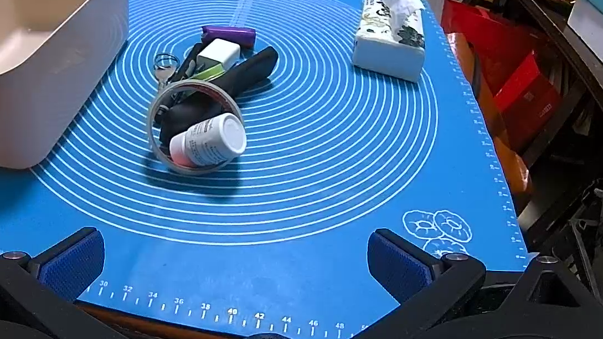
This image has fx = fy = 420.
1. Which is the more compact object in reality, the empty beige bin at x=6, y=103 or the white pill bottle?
white pill bottle
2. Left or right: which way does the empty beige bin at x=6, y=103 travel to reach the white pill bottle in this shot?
right
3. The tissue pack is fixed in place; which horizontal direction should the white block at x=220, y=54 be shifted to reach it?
right
